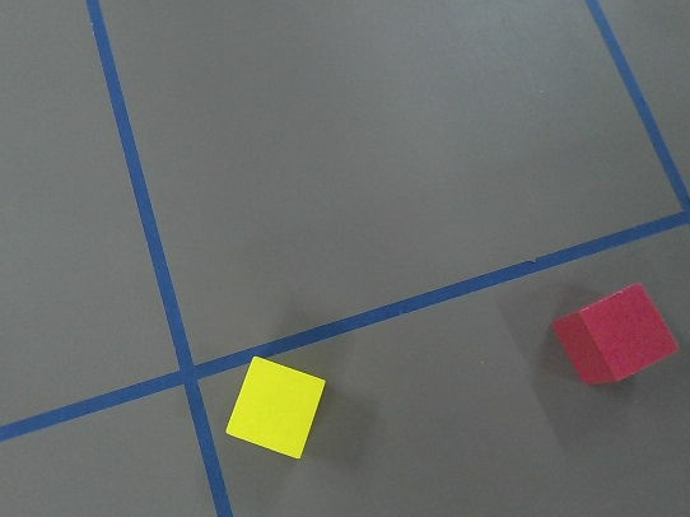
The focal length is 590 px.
viewer distance to the spot at (340, 195) (mm):
462
d(the spot at (247, 273), the spot at (308, 483)) (mm):
157
the spot at (225, 473)/the spot at (341, 79) farther from lens:
spot at (341, 79)
est. distance the spot at (484, 382) to the spot at (159, 243) (mm):
264
estimated depth of the spot at (247, 273) (mm):
445
the spot at (159, 243) depth (from camera) (mm):
446
the spot at (308, 483) depth value (mm):
416
